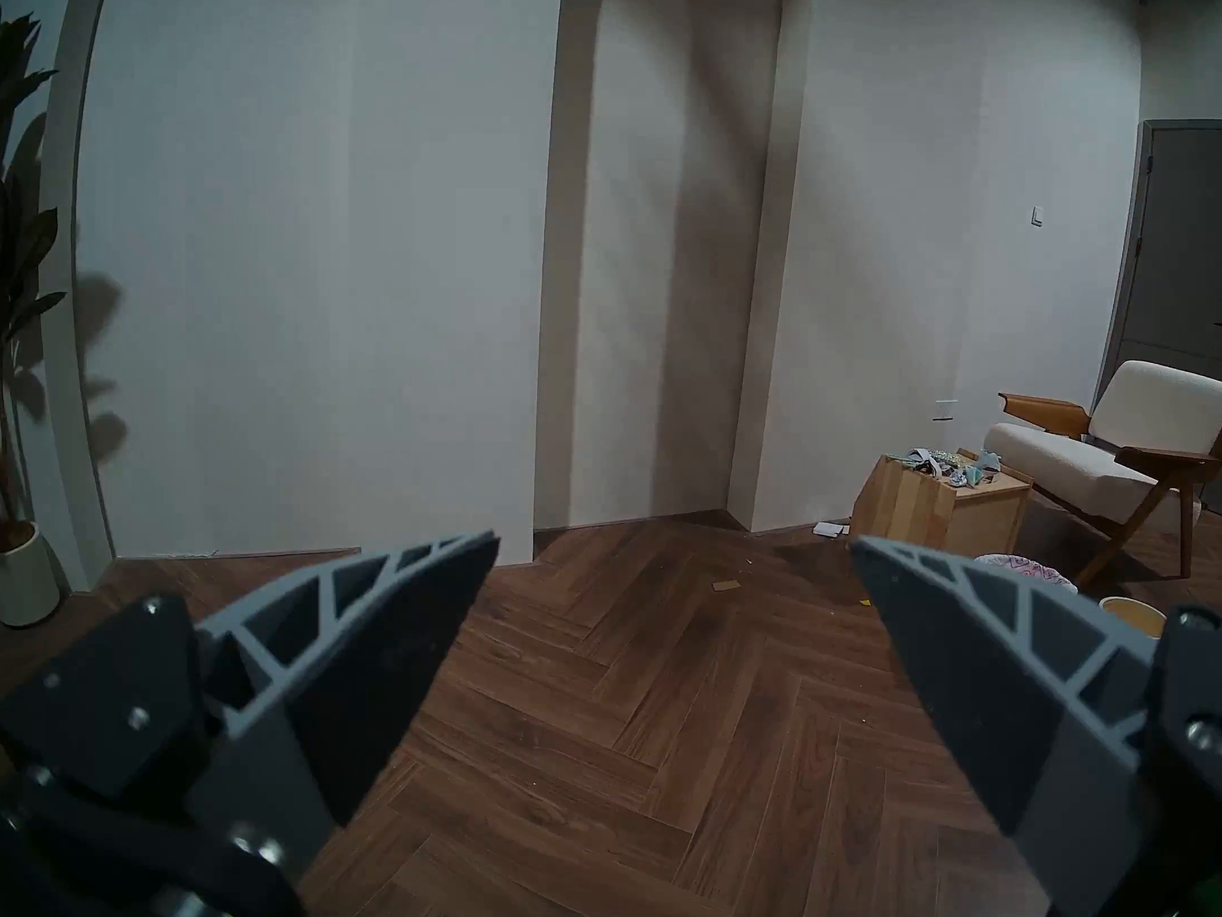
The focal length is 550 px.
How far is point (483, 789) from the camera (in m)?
0.90
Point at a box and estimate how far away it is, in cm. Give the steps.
Position in the image: (905, 505)
Edge pixels: (862, 490), (1021, 517)
Apparent size = √((1021 − 862)² + (517 − 490)²) = 161 px
True size ≈ 51.6 cm
Depth = focal length × true size / apparent size = 550 × 51.6 / 161 = 176.3 cm
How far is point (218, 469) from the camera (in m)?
1.42
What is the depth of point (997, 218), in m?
2.53
